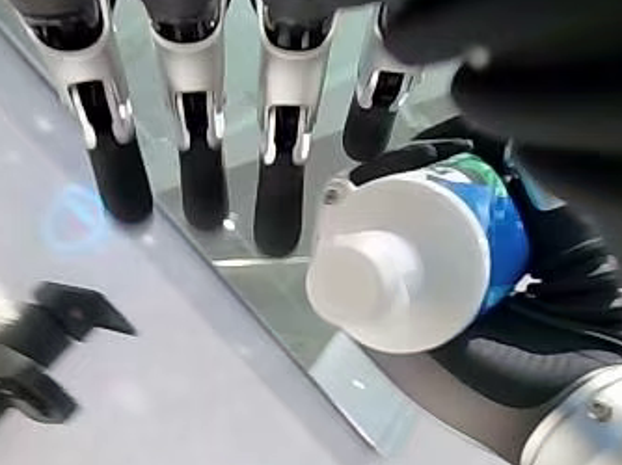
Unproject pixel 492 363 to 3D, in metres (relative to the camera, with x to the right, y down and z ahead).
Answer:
(0.062, 0.046, 0.207)

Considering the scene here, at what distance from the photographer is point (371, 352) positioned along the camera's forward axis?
23.3 cm

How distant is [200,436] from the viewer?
0.54m

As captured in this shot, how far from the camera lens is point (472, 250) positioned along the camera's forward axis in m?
0.21

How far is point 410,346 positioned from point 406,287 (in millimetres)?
24

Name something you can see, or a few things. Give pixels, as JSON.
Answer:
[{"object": "cap", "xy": [384, 292]}]

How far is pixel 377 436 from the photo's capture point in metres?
0.68

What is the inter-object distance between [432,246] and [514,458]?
7.4 cm

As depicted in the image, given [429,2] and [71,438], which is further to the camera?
[71,438]

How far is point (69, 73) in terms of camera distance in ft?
0.39

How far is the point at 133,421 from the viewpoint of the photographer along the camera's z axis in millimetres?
506

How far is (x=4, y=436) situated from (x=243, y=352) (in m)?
0.23

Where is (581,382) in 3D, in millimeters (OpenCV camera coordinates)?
(82, 46, 186)

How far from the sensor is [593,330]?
0.646 feet

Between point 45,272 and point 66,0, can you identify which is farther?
point 45,272

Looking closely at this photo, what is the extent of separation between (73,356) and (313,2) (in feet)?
1.45

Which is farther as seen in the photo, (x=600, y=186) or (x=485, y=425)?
(x=485, y=425)

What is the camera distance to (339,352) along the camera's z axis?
65.5cm
